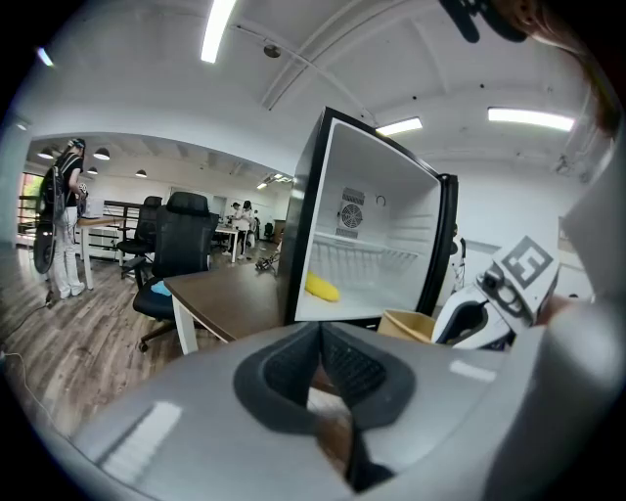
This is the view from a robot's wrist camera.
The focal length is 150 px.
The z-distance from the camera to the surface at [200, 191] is 3.74 meters.
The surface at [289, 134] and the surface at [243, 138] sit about 1.04 meters from each other.
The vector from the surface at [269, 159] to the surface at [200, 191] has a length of 2.79 meters.
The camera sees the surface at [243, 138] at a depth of 2.33 meters.
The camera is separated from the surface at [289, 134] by 2.81 meters.
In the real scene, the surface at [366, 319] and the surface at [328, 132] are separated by 0.44 meters, point to point.
